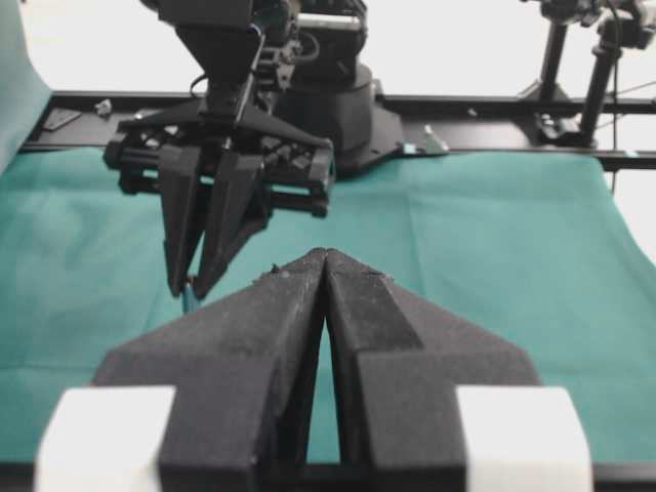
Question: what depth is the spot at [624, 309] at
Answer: Somewhere near 50.1 cm.

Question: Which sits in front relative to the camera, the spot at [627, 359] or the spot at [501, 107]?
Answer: The spot at [627, 359] is in front.

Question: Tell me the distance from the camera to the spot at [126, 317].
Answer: Somewhere near 47.7 cm.

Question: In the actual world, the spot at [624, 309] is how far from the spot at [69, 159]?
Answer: Somewhere around 51.7 cm.

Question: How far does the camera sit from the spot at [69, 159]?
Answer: Roughly 63.9 cm from the viewpoint.

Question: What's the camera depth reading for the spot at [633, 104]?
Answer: It's 79.4 cm away.

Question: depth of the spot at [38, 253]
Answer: It's about 53.0 cm away.

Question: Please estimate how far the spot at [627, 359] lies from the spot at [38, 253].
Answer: Around 46.0 cm.

